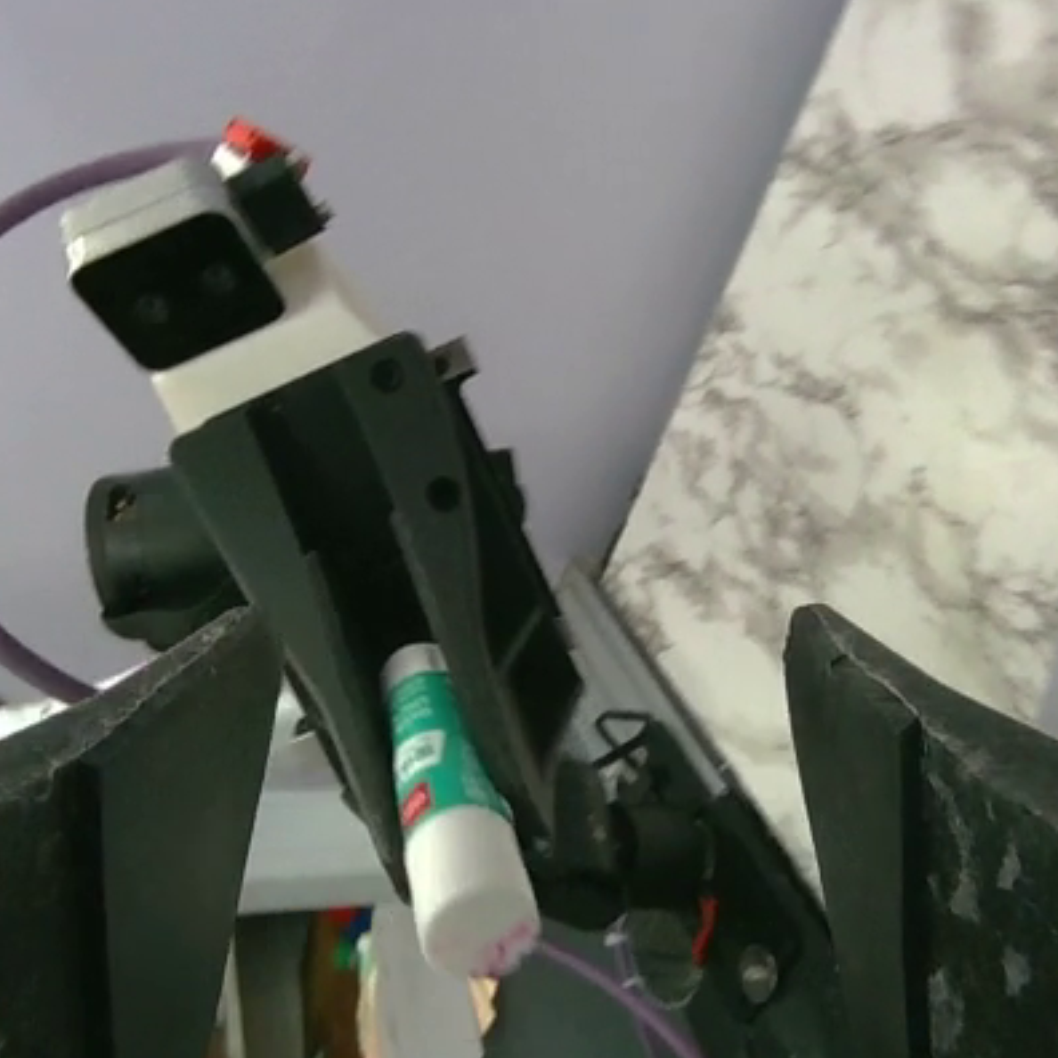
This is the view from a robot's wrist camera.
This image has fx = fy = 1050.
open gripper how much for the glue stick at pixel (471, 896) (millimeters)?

19 mm.

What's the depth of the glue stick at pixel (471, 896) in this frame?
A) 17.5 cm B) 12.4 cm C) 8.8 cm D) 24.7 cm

A)

